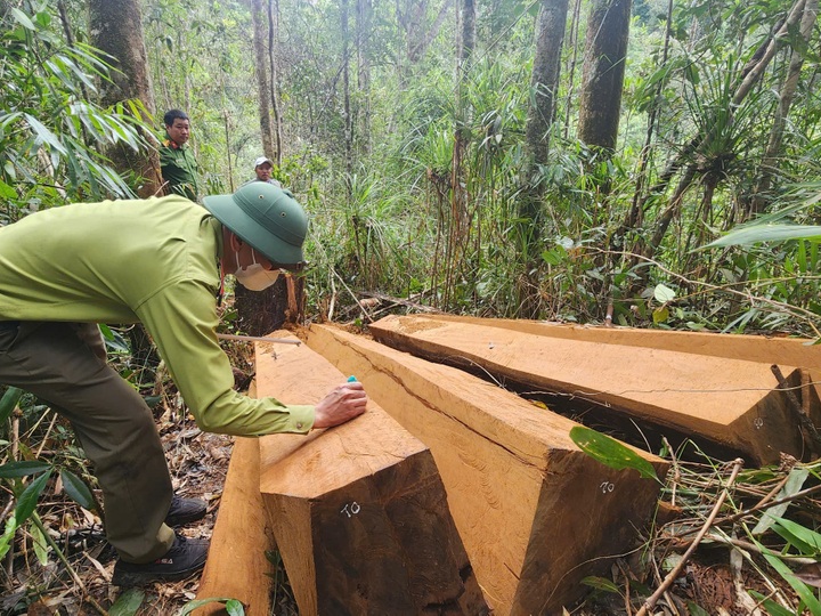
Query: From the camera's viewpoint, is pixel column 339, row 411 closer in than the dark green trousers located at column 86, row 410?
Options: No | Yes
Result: Yes
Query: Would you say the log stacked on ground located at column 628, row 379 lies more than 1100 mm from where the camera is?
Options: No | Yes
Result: Yes
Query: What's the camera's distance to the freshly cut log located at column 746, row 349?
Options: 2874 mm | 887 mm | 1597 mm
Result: 1597 mm
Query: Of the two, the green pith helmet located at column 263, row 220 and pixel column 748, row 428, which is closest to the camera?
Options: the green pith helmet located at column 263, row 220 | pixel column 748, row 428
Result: pixel column 748, row 428
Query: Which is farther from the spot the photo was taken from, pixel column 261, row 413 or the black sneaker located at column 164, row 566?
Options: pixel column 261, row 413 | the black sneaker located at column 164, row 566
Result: the black sneaker located at column 164, row 566
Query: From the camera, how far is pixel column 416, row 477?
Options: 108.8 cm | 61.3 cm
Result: 108.8 cm
